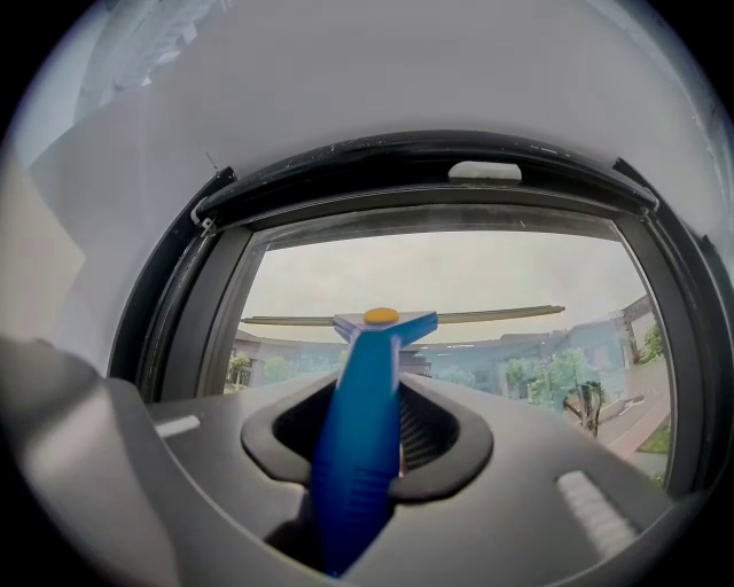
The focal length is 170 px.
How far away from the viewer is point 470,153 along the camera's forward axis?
0.12m

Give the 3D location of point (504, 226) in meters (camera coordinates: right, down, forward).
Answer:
(0.203, -0.098, 0.218)

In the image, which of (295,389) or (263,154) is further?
(263,154)

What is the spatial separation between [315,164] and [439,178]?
12.4 cm

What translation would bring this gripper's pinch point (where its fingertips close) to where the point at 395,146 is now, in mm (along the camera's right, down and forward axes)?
(29, -190, 29)

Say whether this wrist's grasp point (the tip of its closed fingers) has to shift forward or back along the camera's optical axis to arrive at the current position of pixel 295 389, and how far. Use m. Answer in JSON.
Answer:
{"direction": "back", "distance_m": 0.034}

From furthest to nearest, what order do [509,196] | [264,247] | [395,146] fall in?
[264,247] > [509,196] > [395,146]

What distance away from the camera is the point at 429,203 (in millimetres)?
232

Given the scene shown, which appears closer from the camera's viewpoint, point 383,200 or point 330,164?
point 330,164

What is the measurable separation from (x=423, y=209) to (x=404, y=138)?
11.5 cm

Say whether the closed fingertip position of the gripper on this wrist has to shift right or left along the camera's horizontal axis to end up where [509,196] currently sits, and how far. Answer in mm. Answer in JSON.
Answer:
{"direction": "right", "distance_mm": 210}

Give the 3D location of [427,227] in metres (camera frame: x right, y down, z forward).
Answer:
(0.083, -0.094, 0.243)

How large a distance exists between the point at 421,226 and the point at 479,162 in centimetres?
12.4

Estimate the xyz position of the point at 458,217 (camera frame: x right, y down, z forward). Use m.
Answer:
(0.128, -0.108, 0.229)

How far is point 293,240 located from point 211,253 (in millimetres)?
133

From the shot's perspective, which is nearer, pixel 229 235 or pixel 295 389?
pixel 295 389

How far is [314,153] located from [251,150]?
8.14 inches

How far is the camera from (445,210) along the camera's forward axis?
0.23 meters

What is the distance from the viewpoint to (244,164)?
0.814 ft

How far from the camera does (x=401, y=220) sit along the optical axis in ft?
0.80

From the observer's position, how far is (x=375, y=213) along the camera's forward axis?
25.1 centimetres

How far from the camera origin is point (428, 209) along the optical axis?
0.777ft

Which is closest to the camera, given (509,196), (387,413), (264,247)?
(387,413)

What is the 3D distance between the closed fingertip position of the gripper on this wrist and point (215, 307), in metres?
0.26

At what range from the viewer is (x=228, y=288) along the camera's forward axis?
23.8cm

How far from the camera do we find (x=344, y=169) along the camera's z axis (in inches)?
5.95

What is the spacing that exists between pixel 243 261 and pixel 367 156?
27.0 cm
